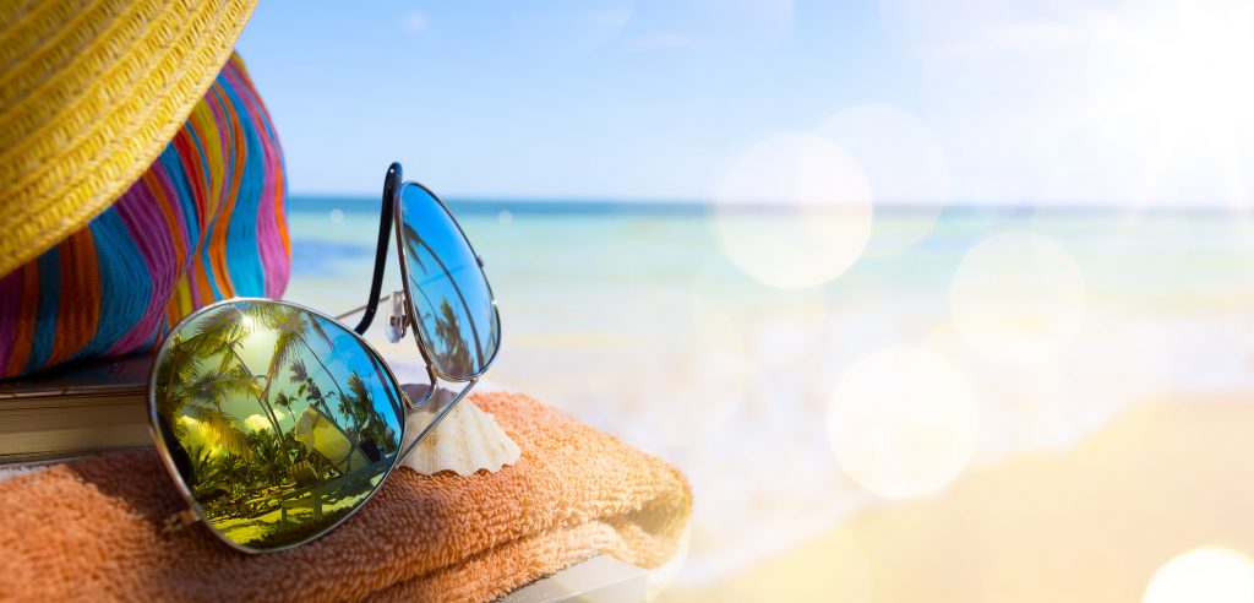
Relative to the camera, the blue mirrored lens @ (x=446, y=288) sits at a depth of 29 cm.
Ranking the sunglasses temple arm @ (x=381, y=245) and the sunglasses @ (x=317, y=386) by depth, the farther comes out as the sunglasses temple arm.
